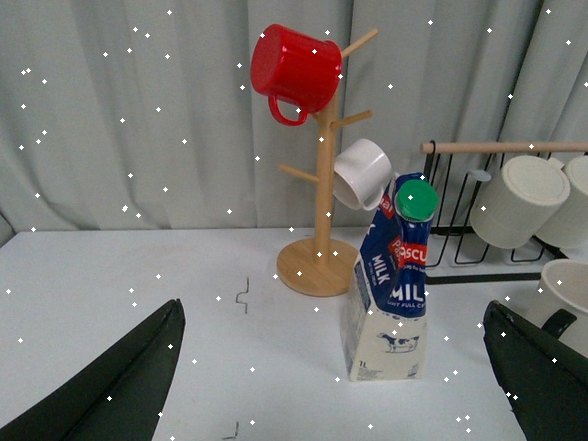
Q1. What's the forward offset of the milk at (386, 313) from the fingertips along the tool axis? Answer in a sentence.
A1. The approach depth from the fingertips to the milk at (386, 313) is about 0.146 meters.

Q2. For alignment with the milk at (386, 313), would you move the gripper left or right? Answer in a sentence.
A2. In this image, the milk at (386, 313) sits on the gripper's right.

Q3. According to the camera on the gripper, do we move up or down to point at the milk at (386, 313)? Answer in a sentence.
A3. In the camera picture, the jaws need to travel toward the milk at (386, 313) by going down.

